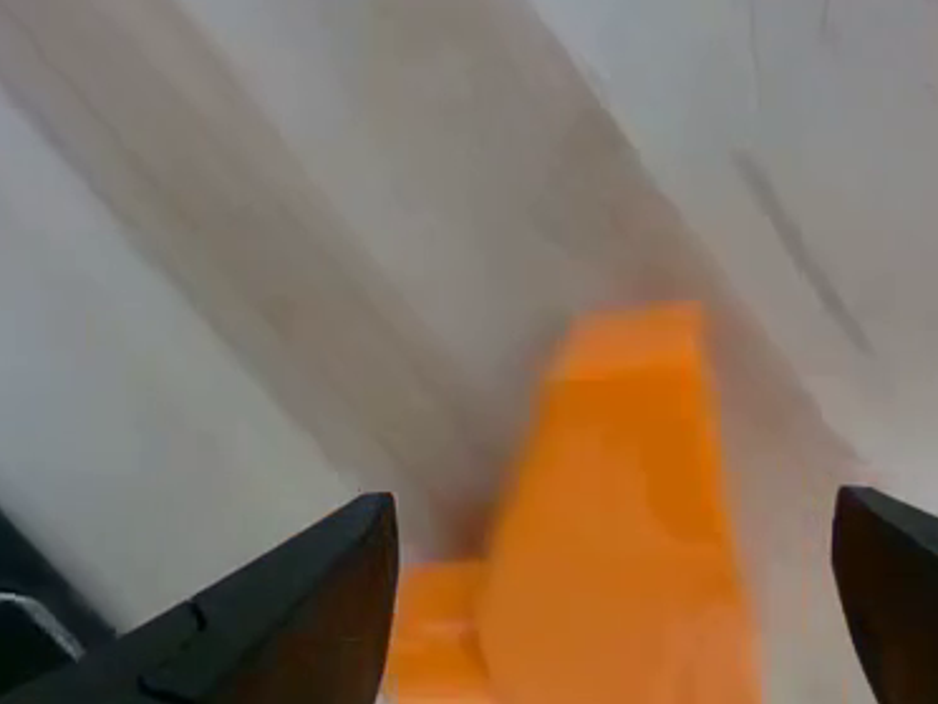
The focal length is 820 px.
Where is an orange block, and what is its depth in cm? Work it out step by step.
Pixel: (613, 614)
Endpoints: (490, 561), (730, 533)
Size in the image = sqrt((730 - 490)^2 + (561 - 533)^2) = 242 px
Physical size ≈ 3.4 cm
Distance from the camera = focal length * physical size / size in the image = 820 * 3.4 / 242 = 11.5 cm
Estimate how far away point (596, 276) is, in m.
0.131
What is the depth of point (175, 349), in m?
0.147
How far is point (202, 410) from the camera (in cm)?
15.1
